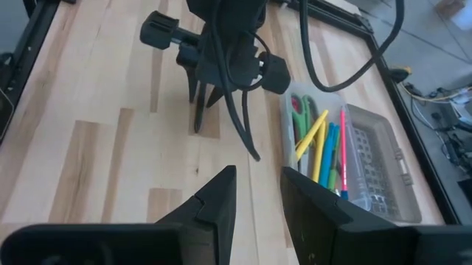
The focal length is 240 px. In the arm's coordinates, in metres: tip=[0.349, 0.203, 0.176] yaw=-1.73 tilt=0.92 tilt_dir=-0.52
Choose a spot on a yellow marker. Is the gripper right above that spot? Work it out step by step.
Yellow marker: pixel (304, 144)
Where the gripper would land: (172, 223)
Error right in the image ≈ 0.178 m
Error up in the image ≈ 0.121 m
Image right, in the arm's axes = (cos(yaw), sin(yaw)) = (cos(-1.73), sin(-1.73)) = (-0.159, -0.987)
Image up, in the arm's axes = (-sin(yaw), cos(yaw)) = (0.987, -0.159)
Move = error right * image right + error up * image up = 0.178 * (-0.159, -0.987) + 0.121 * (0.987, -0.159) = (0.091, -0.195) m
New position = tip + move = (0.349, 0.203) + (0.091, -0.195) = (0.440, 0.008) m
Length of the move = sqrt(0.091^2 + (-0.195)^2) = 0.215 m
Lined up (within 0.02 m)? 0.215 >= 0.02, so no
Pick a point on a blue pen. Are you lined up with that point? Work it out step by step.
Blue pen: pixel (333, 129)
Where the gripper would land: (172, 223)
Error right in the image ≈ 0.254 m
Error up in the image ≈ 0.169 m
Image right, in the arm's axes = (cos(yaw), sin(yaw)) = (cos(-1.73), sin(-1.73)) = (-0.159, -0.987)
Image up, in the arm's axes = (-sin(yaw), cos(yaw)) = (0.987, -0.159)
Move = error right * image right + error up * image up = 0.254 * (-0.159, -0.987) + 0.169 * (0.987, -0.159) = (0.126, -0.278) m
New position = tip + move = (0.349, 0.203) + (0.126, -0.278) = (0.475, -0.075) m
Length of the move = sqrt(0.126^2 + (-0.278)^2) = 0.305 m
Lined up (within 0.02 m)? 0.305 >= 0.02, so no
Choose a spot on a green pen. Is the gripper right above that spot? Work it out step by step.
Green pen: pixel (332, 180)
Where the gripper would land: (172, 223)
Error right in the image ≈ 0.232 m
Error up in the image ≈ 0.074 m
Image right, in the arm's axes = (cos(yaw), sin(yaw)) = (cos(-1.73), sin(-1.73)) = (-0.159, -0.987)
Image up, in the arm's axes = (-sin(yaw), cos(yaw)) = (0.987, -0.159)
Move = error right * image right + error up * image up = 0.232 * (-0.159, -0.987) + 0.074 * (0.987, -0.159) = (0.036, -0.241) m
New position = tip + move = (0.349, 0.203) + (0.036, -0.241) = (0.385, -0.038) m
Length of the move = sqrt(0.036^2 + (-0.241)^2) = 0.244 m
Lined up (within 0.02 m)? 0.244 >= 0.02, so no
